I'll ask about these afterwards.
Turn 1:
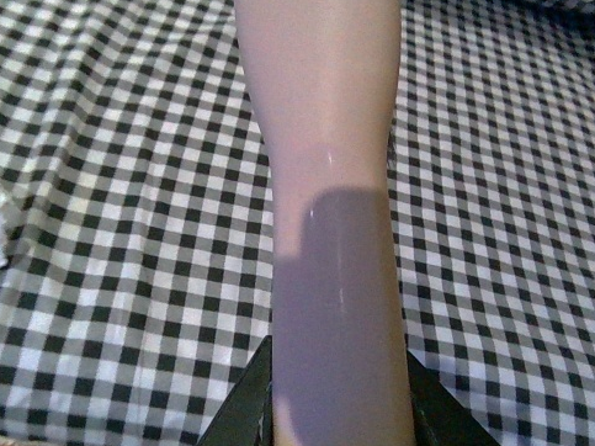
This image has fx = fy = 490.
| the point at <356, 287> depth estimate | 3.2 inches. |
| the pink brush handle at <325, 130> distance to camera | 3.8 inches. |
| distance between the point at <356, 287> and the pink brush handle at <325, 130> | 1.3 inches. |
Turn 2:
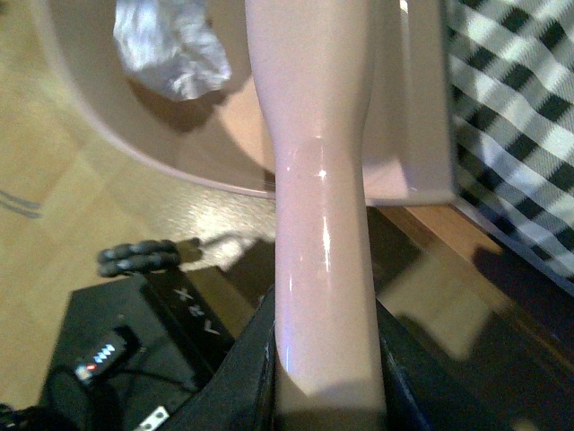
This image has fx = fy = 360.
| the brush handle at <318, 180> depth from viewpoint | 3.4 inches. |
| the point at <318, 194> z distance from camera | 3.4 inches. |
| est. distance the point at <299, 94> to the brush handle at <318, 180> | 1.0 inches. |
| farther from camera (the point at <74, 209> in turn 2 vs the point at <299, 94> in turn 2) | The point at <74, 209> in turn 2. |
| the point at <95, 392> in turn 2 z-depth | 20.0 inches. |
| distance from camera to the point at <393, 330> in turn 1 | 3.2 inches. |
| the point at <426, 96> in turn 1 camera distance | 18.9 inches. |
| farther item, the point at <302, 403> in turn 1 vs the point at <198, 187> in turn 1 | The point at <198, 187> in turn 1. |
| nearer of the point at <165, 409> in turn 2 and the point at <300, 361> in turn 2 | The point at <300, 361> in turn 2. |
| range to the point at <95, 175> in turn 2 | 32.8 inches. |
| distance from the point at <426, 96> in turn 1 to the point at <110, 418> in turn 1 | 15.3 inches. |
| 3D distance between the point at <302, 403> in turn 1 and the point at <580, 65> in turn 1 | 26.5 inches. |
